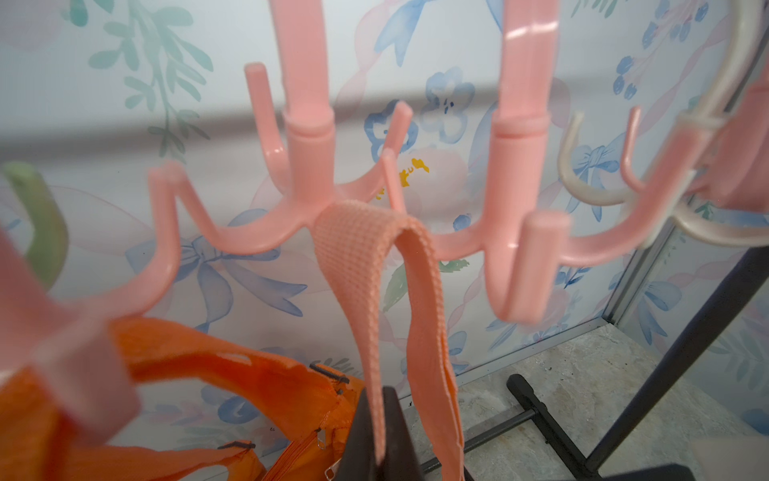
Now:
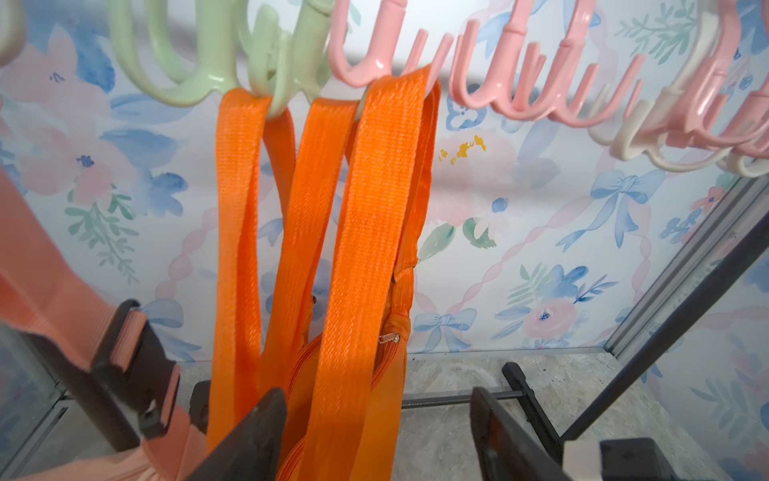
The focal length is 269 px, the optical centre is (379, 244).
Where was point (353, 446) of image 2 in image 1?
out of view
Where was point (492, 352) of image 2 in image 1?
[492, 364]
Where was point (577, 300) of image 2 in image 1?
[567, 284]
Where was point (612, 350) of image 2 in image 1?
[611, 318]
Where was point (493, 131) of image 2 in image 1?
[432, 147]
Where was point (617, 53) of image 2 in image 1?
[556, 16]
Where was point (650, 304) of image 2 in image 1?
[640, 265]
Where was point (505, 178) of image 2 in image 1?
[460, 193]
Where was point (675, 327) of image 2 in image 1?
[695, 339]
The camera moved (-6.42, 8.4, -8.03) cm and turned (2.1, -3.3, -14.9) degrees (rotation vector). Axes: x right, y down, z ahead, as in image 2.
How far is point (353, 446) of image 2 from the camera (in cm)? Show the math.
In image 1: out of view, so can't triangulate
Estimated depth: about 11.6 cm
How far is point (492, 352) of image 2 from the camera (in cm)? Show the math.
In image 1: (492, 364)
Lens distortion: small, but non-square pixels can throw off triangulation
Estimated depth: about 62.6 cm
